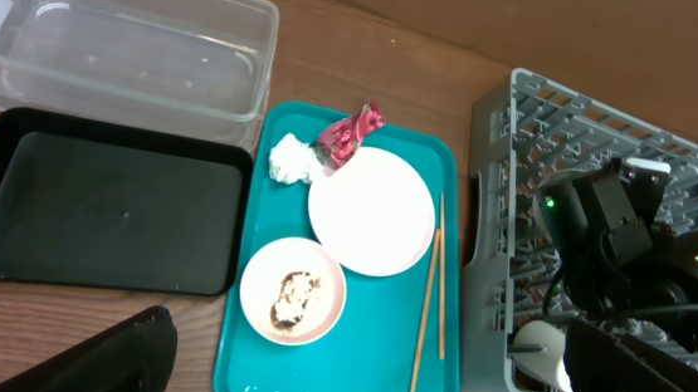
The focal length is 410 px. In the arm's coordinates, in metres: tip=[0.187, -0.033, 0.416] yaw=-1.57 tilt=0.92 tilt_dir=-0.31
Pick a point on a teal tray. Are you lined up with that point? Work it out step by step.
Teal tray: pixel (343, 372)
Spot straight below the gripper: (229, 350)
Gap right in the image ~ 0.136 m
Gap up in the image ~ -0.023 m
Image right, in the arm's axes = (cos(yaw), sin(yaw)) = (cos(-1.57), sin(-1.57)) = (0.001, -1.000)
Image up, in the arm's axes = (-sin(yaw), cos(yaw)) = (1.000, 0.001)
Move = gap right * image right + gap up * image up = 0.136 * (0.001, -1.000) + (-0.023) * (1.000, 0.001) = (-0.023, -0.136) m
Goal = tip + move = (0.187, -0.033) + (-0.023, -0.136) = (0.164, -0.169) m
Length of the move = sqrt((-0.023)**2 + (-0.136)**2) = 0.138 m
Lined up (within 0.02 m)? 0.138 >= 0.02, so no
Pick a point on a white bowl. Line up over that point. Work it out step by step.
White bowl: pixel (291, 254)
Spot straight below the gripper: (229, 350)
Gap right in the image ~ 0.055 m
Gap up in the image ~ 0.109 m
Image right, in the arm's axes = (cos(yaw), sin(yaw)) = (cos(-1.57), sin(-1.57)) = (0.001, -1.000)
Image up, in the arm's axes = (-sin(yaw), cos(yaw)) = (1.000, 0.001)
Move = gap right * image right + gap up * image up = 0.055 * (0.001, -1.000) + 0.109 * (1.000, 0.001) = (0.109, -0.055) m
Goal = tip + move = (0.187, -0.033) + (0.109, -0.055) = (0.296, -0.088) m
Length of the move = sqrt(0.109**2 + (-0.055)**2) = 0.122 m
Lined up already (within 0.02 m)? 0.122 >= 0.02, so no
